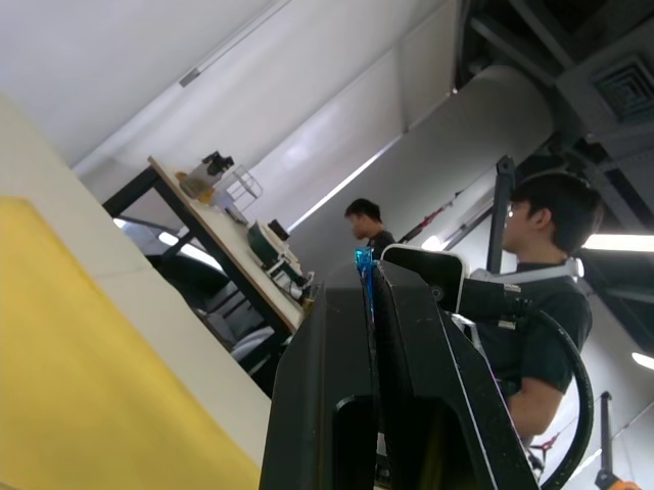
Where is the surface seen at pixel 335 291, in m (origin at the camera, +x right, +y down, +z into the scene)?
(0.002, 0.009, 0.077)

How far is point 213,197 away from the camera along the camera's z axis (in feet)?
5.054

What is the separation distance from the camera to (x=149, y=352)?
0.436m

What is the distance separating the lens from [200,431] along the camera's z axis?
0.417 meters

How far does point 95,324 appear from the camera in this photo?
0.397 meters

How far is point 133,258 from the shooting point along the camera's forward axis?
643mm

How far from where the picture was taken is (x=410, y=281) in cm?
8.1

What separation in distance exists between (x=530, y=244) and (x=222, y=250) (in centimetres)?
87.8

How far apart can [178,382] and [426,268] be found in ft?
1.162

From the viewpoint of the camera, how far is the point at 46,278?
1.261 ft

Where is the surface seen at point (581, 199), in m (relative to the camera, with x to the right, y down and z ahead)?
(0.605, -0.113, 0.940)

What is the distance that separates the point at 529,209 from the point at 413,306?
1.021 meters

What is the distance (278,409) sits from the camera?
2.42 inches

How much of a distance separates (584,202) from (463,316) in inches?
36.27

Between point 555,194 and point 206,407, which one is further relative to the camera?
point 555,194

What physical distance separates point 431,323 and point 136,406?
371 millimetres

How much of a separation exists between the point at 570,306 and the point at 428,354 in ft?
3.123

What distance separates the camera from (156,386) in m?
0.411

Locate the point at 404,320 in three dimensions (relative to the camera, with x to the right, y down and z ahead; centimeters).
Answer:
(1.3, 1.3, 7.0)

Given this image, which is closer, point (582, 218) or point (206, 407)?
point (206, 407)
